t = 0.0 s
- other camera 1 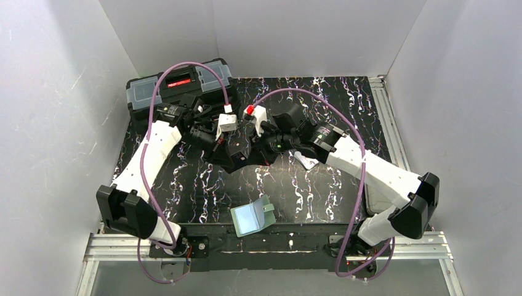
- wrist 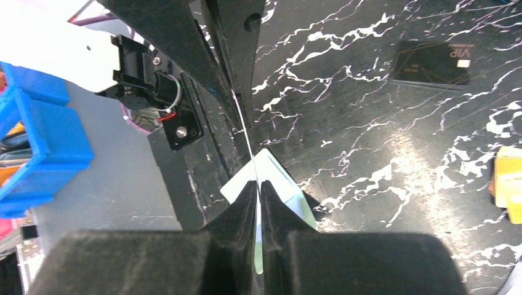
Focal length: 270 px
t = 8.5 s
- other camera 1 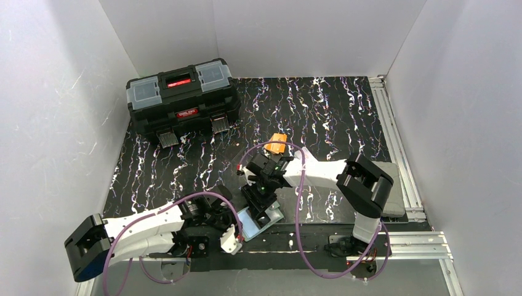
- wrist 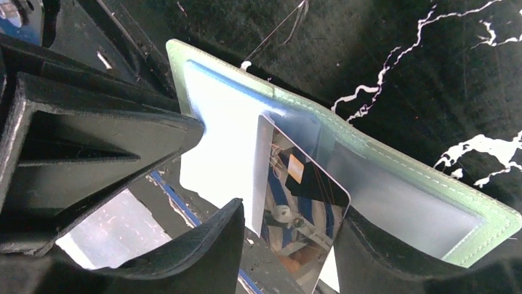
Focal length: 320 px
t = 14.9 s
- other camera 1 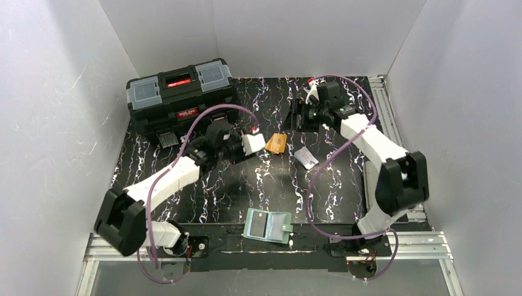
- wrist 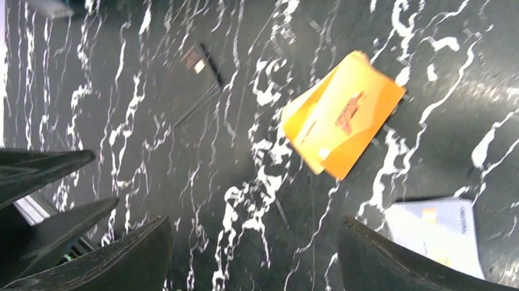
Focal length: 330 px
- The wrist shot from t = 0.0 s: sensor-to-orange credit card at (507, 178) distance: 11.5 inches
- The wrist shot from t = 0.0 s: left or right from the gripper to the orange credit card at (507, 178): right
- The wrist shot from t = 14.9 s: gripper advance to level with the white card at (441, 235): 1.5 inches
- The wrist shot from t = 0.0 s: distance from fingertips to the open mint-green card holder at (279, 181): 9.8 inches
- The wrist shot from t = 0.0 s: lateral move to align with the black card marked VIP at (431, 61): 8.6 inches to the right
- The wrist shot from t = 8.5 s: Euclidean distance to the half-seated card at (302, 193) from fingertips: 0.7 inches
